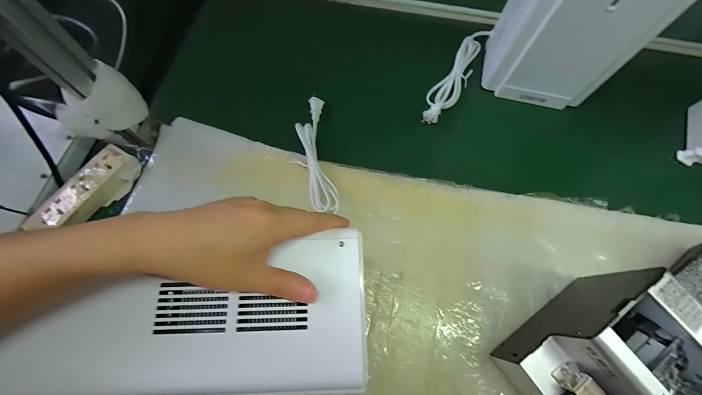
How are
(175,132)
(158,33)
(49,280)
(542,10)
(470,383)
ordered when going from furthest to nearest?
1. (158,33)
2. (175,132)
3. (542,10)
4. (470,383)
5. (49,280)

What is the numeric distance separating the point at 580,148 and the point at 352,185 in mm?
593

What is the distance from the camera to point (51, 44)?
0.320 m

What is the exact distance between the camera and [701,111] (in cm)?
57.4

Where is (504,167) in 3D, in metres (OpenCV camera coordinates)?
(0.396, -0.077, 0.785)

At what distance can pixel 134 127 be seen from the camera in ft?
1.571

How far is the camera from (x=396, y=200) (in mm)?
500

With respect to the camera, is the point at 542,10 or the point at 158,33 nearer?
the point at 542,10

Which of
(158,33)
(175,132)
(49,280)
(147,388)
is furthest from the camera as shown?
(158,33)

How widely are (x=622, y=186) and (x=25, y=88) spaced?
1.317 meters

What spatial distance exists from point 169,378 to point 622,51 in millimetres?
703

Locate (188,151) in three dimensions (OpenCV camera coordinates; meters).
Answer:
(-0.274, -0.078, 0.513)

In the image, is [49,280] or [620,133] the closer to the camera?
[49,280]

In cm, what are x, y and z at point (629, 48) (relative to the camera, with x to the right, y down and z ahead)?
(41.8, -22.5, 45.8)

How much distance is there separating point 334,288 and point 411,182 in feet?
0.984

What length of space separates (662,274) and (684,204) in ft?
1.805

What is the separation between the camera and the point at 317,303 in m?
0.255

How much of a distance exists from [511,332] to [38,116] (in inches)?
31.50

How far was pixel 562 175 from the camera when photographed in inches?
29.76

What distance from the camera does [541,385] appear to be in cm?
34.8

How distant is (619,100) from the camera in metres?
0.651

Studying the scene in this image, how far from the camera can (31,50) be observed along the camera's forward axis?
311mm

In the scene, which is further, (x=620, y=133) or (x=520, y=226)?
(x=620, y=133)
